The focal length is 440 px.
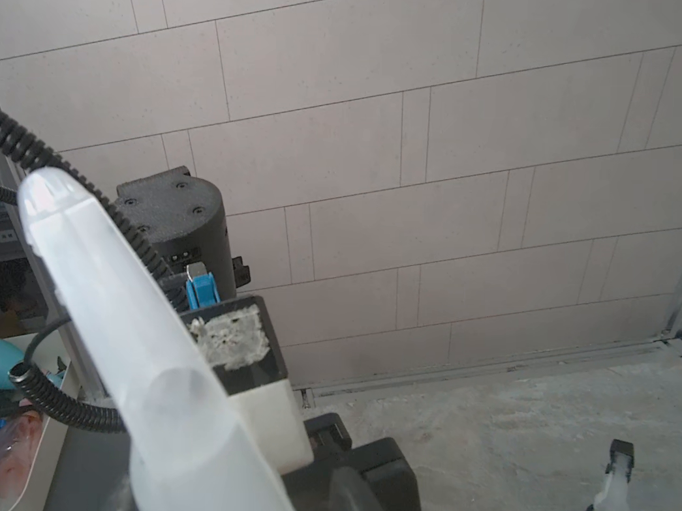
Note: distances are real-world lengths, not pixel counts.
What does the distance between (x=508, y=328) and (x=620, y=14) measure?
469 mm

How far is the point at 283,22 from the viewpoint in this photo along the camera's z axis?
1.760ft

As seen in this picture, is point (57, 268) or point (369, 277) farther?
point (369, 277)

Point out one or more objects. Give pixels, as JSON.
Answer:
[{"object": "translucent nozzle", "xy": [171, 400]}]

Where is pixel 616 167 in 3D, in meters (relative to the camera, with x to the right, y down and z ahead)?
(0.383, -0.122, 0.750)

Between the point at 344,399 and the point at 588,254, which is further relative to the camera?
the point at 588,254

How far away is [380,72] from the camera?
23.53 inches

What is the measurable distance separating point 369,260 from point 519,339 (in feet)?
1.087

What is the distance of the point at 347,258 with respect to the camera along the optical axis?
2.388ft

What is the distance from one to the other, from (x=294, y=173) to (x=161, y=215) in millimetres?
453

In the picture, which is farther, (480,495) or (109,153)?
(480,495)

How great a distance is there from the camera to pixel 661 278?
2.876ft

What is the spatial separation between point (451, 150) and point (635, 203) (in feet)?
1.013

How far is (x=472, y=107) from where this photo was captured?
2.138ft

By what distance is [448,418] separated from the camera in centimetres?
73.2

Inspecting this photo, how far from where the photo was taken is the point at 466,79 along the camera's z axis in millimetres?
631

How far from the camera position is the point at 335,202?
0.675 meters

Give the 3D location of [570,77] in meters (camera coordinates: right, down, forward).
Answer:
(0.290, -0.221, 0.663)
